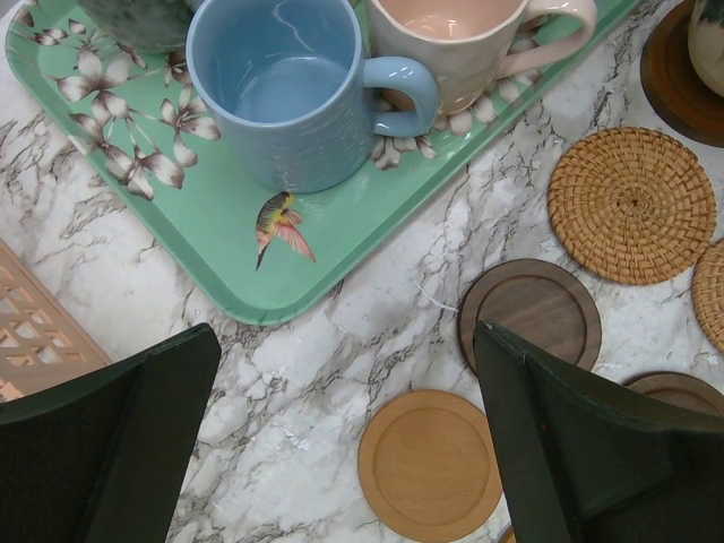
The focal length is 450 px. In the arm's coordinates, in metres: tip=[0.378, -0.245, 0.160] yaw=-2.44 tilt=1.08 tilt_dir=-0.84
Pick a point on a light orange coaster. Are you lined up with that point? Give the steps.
Light orange coaster: pixel (428, 466)
Going straight down, the gripper lands at: (367, 349)
Error right in the image ≈ 0.037 m
Error up in the image ≈ -0.072 m
Image right, in the arm's axes = (cos(yaw), sin(yaw)) = (cos(-2.44), sin(-2.44)) = (-0.764, -0.645)
Image up, in the arm's axes = (-sin(yaw), cos(yaw)) = (0.645, -0.764)
Move = error right · image right + error up · image up = 0.037 · (-0.764, -0.645) + (-0.072) · (0.645, -0.764) = (-0.075, 0.031) m
Goal = tip + move = (0.378, -0.245) + (-0.075, 0.031) = (0.303, -0.214) m
Distance to move = √((-0.075)² + 0.031²) = 0.081 m
Lined up (within 0.02 m)? 0.081 ≥ 0.02, so no
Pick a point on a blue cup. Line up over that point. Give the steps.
Blue cup: pixel (285, 78)
Going straight down, the gripper lands at: (367, 349)
Error right in the image ≈ -0.053 m
Error up in the image ≈ 0.182 m
Image right, in the arm's axes = (cos(yaw), sin(yaw)) = (cos(-2.44), sin(-2.44)) = (-0.764, -0.645)
Image up, in the arm's axes = (-sin(yaw), cos(yaw)) = (0.645, -0.764)
Move = error right · image right + error up · image up = -0.053 · (-0.764, -0.645) + 0.182 · (0.645, -0.764) = (0.158, -0.105) m
Goal = tip + move = (0.378, -0.245) + (0.158, -0.105) = (0.536, -0.350) m
Distance to move = √(0.158² + (-0.105)²) = 0.190 m
Lined up already (within 0.02 m)? 0.190 ≥ 0.02, so no
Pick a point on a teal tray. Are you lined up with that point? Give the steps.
Teal tray: pixel (127, 106)
Going straight down, the gripper lands at: (367, 349)
Error right in the image ≈ -0.171 m
Error up in the image ≈ 0.174 m
Image right, in the arm's axes = (cos(yaw), sin(yaw)) = (cos(-2.44), sin(-2.44)) = (-0.764, -0.645)
Image up, in the arm's axes = (-sin(yaw), cos(yaw)) = (0.645, -0.764)
Move = error right · image right + error up · image up = -0.171 · (-0.764, -0.645) + 0.174 · (0.645, -0.764) = (0.243, -0.023) m
Goal = tip + move = (0.378, -0.245) + (0.243, -0.023) = (0.621, -0.268) m
Distance to move = √(0.243² + (-0.023)²) = 0.244 m
Lined up (within 0.02 m)? 0.244 ≥ 0.02, so no
